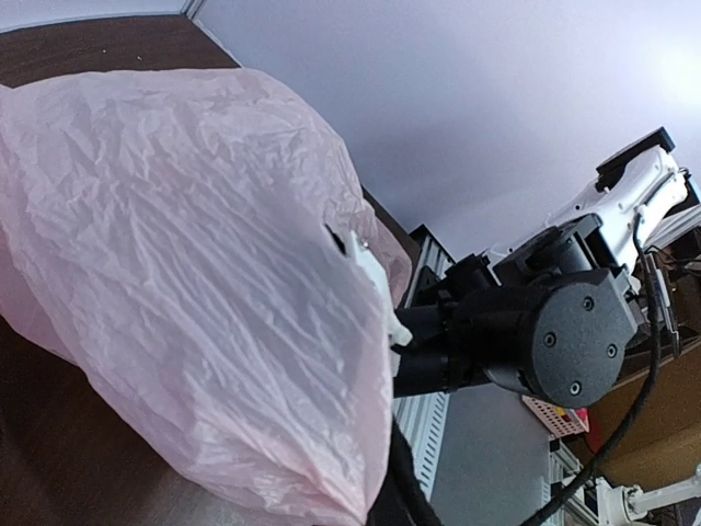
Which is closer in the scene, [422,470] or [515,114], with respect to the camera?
[422,470]

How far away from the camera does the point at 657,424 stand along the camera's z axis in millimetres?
1810

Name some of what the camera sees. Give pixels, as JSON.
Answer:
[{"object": "raised sheet", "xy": [186, 274]}]

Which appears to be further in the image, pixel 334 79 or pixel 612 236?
pixel 334 79

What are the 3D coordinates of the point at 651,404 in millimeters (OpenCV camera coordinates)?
(2076, 934, 1950)

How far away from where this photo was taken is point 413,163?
27.41 inches

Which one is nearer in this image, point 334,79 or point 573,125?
point 573,125

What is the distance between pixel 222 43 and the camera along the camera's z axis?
654 mm

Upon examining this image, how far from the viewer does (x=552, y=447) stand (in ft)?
2.239

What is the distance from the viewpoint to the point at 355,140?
2.307ft

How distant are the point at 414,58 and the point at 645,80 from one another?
0.437 meters

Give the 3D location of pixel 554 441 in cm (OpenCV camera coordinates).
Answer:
(43.9, 37.6, 69.4)

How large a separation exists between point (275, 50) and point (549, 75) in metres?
0.529

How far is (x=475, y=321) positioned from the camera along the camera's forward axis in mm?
191

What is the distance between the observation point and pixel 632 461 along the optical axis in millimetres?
1785

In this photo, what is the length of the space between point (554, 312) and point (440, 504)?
1.241 ft

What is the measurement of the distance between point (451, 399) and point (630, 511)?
0.697 meters

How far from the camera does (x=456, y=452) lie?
47.0 centimetres
